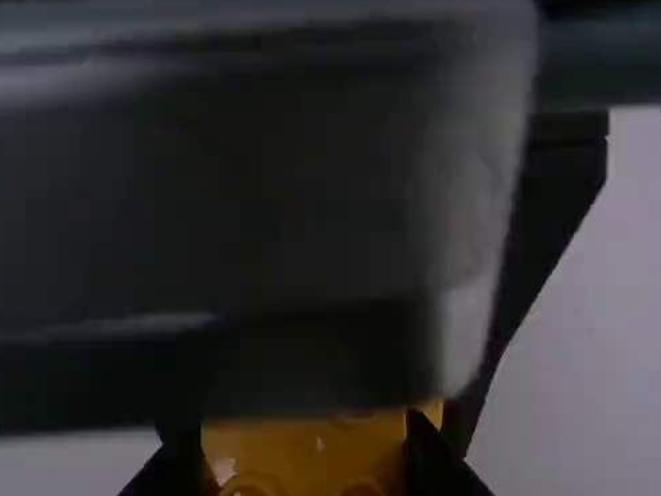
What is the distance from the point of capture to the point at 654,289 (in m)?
0.151

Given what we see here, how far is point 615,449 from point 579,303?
3.9cm

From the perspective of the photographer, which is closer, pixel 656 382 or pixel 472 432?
pixel 472 432

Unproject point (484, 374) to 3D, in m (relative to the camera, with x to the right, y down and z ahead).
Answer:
(0.032, 0.026, 0.110)

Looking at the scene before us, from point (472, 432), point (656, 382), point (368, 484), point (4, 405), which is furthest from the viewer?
point (656, 382)

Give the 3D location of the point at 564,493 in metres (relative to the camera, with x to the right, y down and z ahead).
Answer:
(0.060, 0.063, 0.137)

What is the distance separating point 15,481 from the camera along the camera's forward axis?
136mm

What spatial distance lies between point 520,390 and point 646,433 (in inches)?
1.32

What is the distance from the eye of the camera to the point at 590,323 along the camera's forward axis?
14.9 cm

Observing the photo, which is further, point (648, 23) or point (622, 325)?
point (622, 325)

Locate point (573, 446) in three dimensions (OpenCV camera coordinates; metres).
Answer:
(0.063, 0.052, 0.140)

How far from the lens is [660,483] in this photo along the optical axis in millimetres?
137

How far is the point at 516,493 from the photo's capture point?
13.7 cm

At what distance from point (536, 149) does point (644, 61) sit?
1.79 inches

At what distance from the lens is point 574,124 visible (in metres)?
0.086

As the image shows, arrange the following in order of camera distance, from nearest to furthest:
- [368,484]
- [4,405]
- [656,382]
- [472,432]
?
[4,405] → [368,484] → [472,432] → [656,382]

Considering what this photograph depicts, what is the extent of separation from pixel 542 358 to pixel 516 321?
0.051 m

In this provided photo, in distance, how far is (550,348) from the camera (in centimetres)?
14.7

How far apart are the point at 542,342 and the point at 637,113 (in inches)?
3.13

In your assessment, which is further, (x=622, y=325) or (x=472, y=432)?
(x=622, y=325)

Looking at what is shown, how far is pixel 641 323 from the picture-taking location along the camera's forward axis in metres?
0.149

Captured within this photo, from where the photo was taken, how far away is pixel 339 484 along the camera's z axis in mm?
80
